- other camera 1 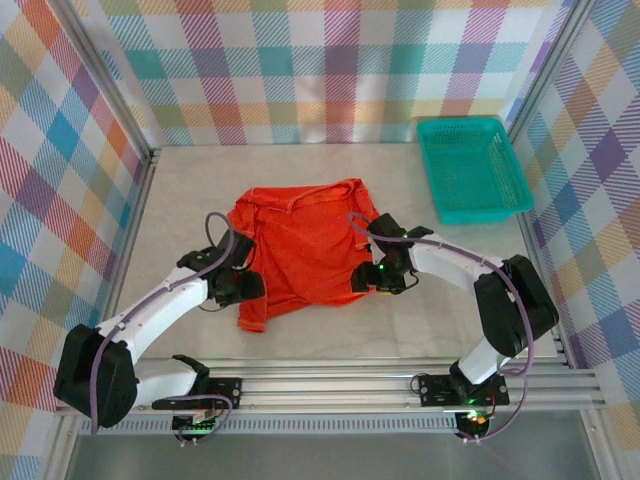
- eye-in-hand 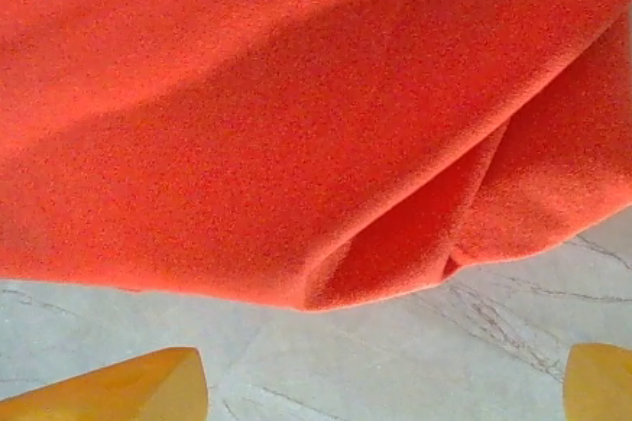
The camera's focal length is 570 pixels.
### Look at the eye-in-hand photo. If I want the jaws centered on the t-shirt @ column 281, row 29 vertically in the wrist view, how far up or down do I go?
To bring the jaws onto the t-shirt @ column 281, row 29 vertically in the wrist view, the gripper should travel 1.8 in up.

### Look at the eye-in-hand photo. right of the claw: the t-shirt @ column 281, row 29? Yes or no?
No

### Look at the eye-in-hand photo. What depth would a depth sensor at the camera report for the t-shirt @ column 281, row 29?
Seen from the camera, the t-shirt @ column 281, row 29 lies at a depth of 4.4 in.

